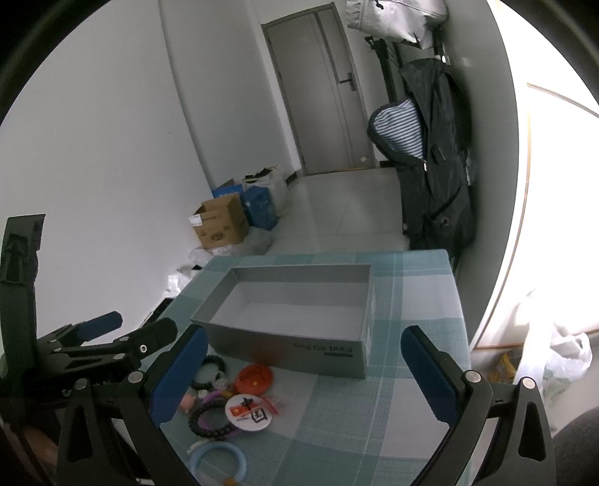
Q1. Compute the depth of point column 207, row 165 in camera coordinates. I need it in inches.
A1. 52.2 inches

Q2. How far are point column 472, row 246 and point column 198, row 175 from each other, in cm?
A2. 140.1 centimetres

